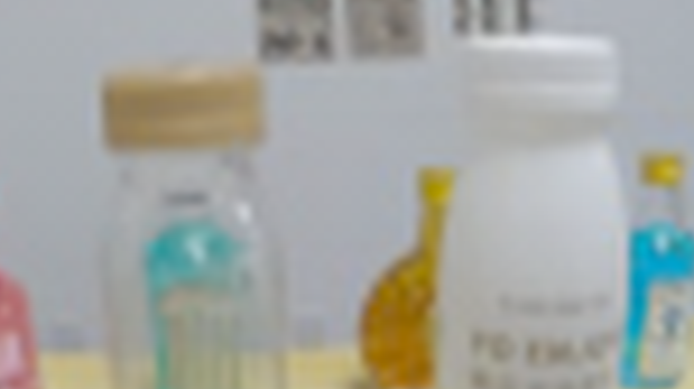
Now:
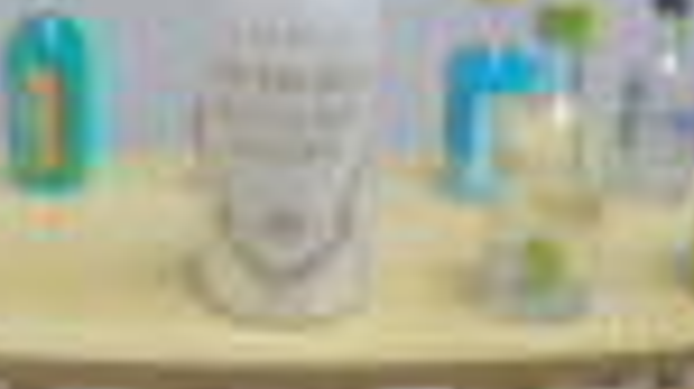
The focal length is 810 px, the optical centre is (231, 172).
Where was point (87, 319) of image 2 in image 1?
out of view
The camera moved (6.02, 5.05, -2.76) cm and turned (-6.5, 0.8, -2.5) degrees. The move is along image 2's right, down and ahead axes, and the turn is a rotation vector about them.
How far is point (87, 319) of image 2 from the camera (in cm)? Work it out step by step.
Same point in image 1: out of view, so can't triangulate
Depth by eye ≈ 24.5 cm
